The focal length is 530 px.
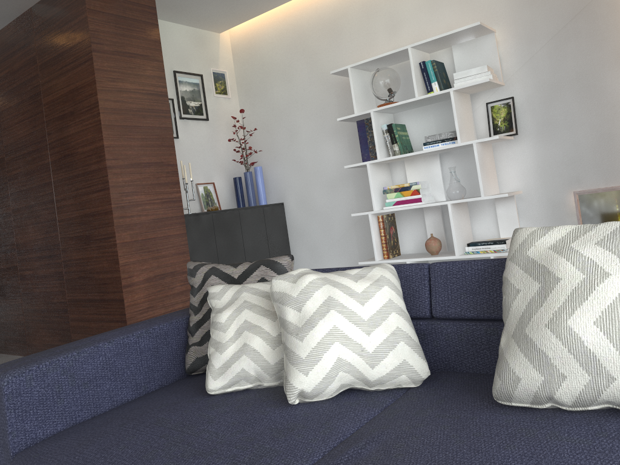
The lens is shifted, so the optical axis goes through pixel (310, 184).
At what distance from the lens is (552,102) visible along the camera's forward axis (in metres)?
3.36

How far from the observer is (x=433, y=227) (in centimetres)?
385

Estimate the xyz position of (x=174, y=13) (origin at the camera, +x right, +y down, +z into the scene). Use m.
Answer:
(-1.10, -1.39, 4.33)

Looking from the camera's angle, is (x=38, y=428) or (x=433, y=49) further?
(x=433, y=49)

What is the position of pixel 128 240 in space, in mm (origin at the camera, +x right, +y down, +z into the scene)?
(-1161, 353, 3414)

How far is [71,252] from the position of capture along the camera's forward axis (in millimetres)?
3683

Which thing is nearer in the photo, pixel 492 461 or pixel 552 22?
pixel 492 461

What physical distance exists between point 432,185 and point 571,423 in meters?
2.85

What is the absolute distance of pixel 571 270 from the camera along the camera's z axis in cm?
119

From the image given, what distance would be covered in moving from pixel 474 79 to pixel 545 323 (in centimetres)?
249

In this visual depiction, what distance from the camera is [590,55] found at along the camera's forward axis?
3.22 meters

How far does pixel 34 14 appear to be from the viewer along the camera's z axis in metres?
3.83

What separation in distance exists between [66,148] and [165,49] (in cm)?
125

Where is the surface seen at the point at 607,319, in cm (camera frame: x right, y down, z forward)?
(61, 28, 109)

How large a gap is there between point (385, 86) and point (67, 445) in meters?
2.96

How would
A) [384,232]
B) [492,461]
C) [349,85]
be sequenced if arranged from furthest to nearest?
[349,85] > [384,232] > [492,461]

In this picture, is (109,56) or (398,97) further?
(398,97)

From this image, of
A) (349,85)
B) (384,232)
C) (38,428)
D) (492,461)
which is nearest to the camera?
(492,461)

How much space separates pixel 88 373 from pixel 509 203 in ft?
9.12

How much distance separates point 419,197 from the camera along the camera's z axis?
12.0 ft

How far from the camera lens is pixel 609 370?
3.48 ft

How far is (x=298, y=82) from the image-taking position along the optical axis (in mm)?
4575

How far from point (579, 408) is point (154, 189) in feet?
9.93
